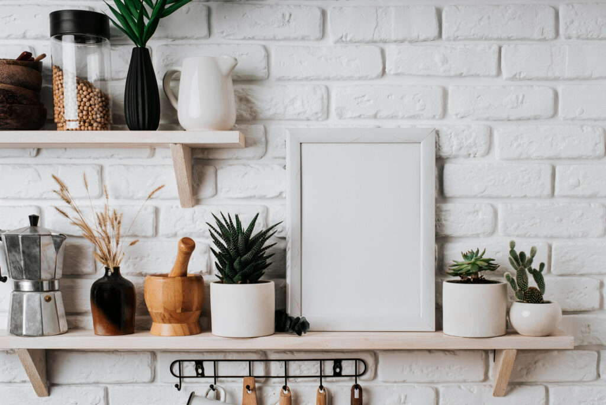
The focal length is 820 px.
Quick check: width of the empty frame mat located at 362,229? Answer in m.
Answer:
It measures about 0.244 m.
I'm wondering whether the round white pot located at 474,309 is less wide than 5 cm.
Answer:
no
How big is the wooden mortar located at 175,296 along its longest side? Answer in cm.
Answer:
Maybe 15.8 cm.
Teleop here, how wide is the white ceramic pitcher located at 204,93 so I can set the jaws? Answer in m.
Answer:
Maybe 0.119 m.
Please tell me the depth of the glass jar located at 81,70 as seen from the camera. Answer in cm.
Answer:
I'd say 132.5 cm.
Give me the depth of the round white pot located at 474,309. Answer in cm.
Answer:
The round white pot located at 474,309 sits about 130.5 cm away.
